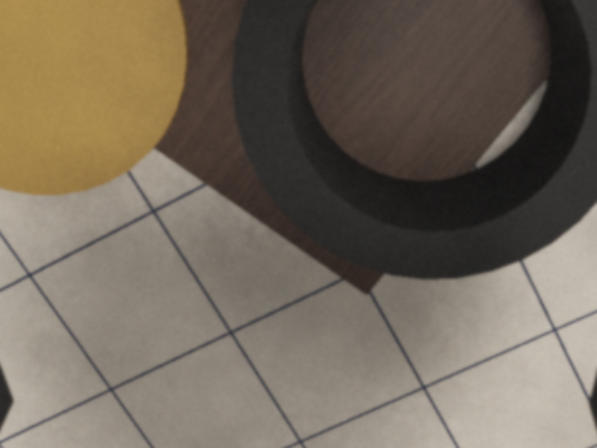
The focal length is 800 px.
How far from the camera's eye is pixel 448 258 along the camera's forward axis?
0.704ft

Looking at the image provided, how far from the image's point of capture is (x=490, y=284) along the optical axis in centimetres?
26.8

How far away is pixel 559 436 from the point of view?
0.938 ft

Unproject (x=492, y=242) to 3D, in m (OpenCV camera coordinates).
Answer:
(0.052, 0.005, 0.212)

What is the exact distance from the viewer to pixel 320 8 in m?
0.242

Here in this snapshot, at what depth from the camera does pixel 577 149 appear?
202 millimetres

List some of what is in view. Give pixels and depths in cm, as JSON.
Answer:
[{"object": "coaster", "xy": [25, 30], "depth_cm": 24.9}]

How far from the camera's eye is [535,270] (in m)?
0.265

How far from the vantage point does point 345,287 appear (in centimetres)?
27.3

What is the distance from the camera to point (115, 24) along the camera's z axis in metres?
0.246

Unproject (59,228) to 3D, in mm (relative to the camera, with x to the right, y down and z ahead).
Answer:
(-80, 2, 275)
